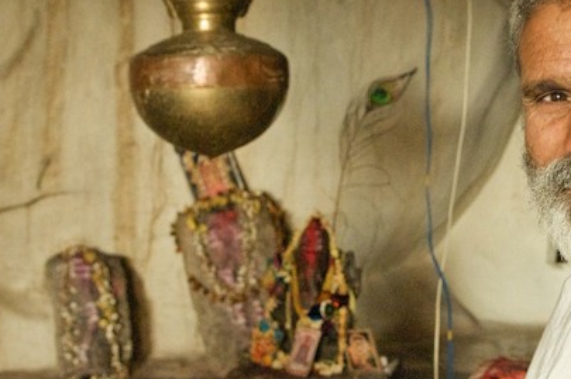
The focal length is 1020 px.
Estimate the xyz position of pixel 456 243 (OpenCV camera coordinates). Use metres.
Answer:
(0.92, 0.29, 5.48)

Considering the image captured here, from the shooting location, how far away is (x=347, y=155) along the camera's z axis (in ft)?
15.9

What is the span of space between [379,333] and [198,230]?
1130 millimetres

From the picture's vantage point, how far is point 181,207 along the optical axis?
15.8ft

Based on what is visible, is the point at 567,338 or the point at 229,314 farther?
the point at 229,314

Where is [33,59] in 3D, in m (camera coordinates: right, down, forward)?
(-1.12, -0.59, 4.77)

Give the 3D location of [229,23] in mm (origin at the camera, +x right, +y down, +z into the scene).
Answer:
(-167, -504, 3133)

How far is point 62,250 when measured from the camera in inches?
192

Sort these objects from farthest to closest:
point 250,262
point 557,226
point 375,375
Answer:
point 250,262 → point 375,375 → point 557,226

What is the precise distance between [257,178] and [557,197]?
3192 millimetres

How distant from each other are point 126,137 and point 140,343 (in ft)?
3.17

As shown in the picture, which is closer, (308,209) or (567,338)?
(567,338)

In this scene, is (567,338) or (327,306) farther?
(327,306)

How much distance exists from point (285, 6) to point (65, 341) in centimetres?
178

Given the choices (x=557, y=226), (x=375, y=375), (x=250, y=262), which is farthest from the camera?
(x=250, y=262)

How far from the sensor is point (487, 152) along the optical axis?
528 centimetres

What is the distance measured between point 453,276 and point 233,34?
2.83 meters

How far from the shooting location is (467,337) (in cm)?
526

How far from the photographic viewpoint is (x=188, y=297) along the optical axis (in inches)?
193

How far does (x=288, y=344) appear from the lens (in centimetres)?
369

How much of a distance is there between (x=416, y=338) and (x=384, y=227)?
2.15 feet

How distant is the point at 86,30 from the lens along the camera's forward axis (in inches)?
186

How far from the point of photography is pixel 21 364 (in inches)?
194
